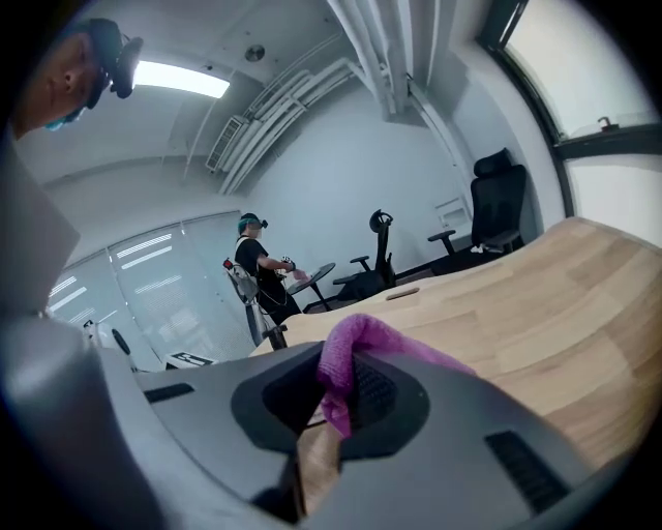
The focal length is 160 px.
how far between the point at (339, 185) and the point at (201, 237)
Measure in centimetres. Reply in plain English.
distance from the point at (339, 185) to the point at (201, 237) is roughly 210.1 cm
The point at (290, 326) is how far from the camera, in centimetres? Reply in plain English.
Relative to the camera, the point at (290, 326) sits at a depth of 73.6 cm.
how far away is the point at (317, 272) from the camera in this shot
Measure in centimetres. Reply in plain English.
From where the picture was taken, the point at (317, 272) is about 187.0 cm away.
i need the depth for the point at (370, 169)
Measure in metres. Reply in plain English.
Relative to the camera, the point at (370, 169) sits at a depth of 1.714 m.
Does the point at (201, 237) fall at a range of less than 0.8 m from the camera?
No
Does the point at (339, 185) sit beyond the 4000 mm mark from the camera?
No
